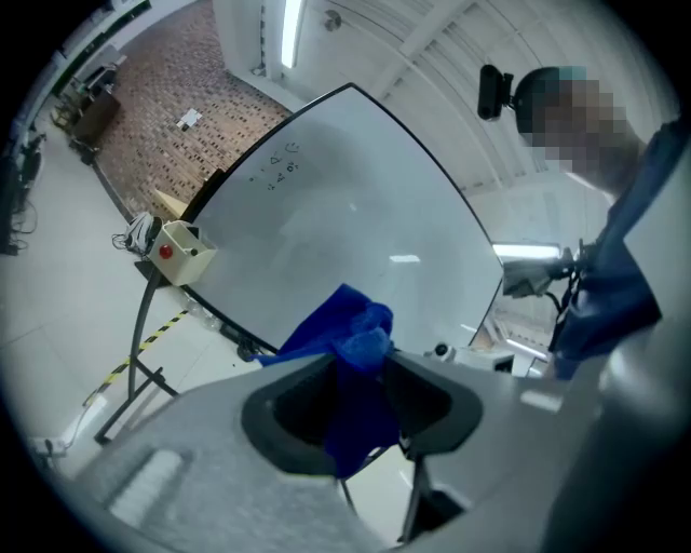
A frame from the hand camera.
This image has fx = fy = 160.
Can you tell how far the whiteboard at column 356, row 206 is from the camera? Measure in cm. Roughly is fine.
46 centimeters
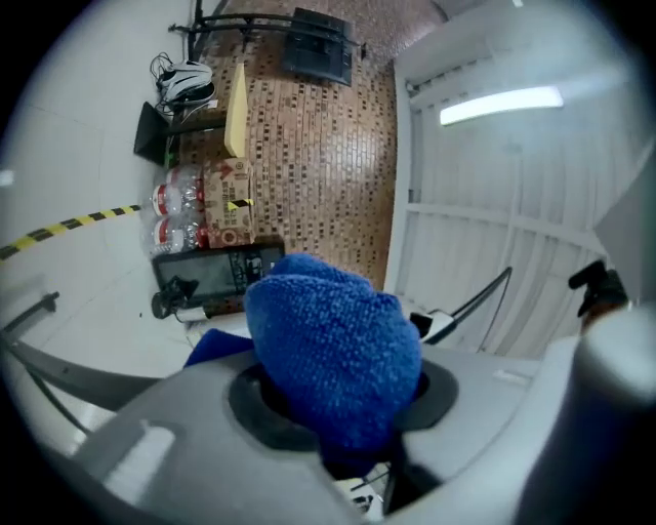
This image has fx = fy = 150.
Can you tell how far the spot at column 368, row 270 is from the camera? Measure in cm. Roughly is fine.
206 centimeters
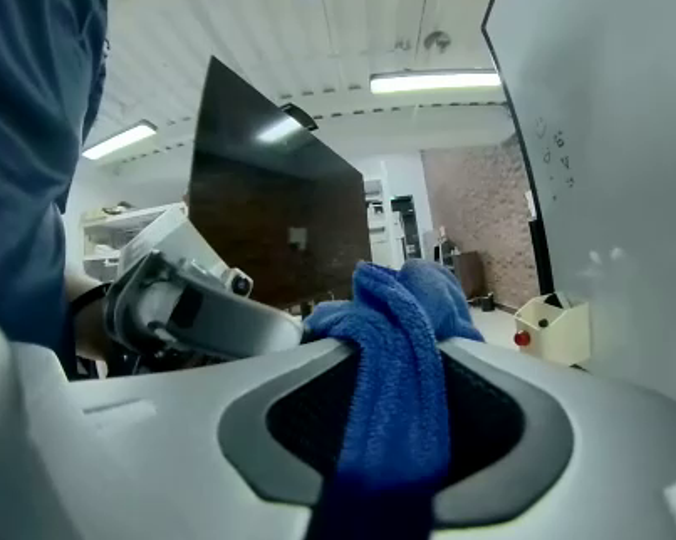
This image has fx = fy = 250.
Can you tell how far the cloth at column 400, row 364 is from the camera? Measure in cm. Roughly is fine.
9 centimeters
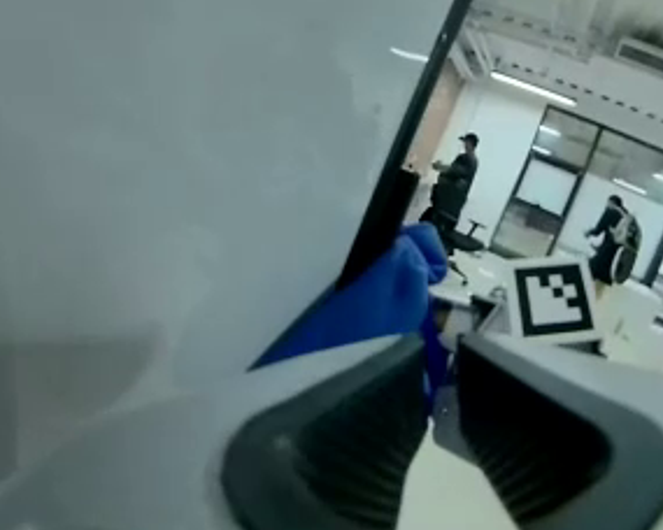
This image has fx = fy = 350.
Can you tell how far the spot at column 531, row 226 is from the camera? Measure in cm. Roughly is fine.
398 centimeters
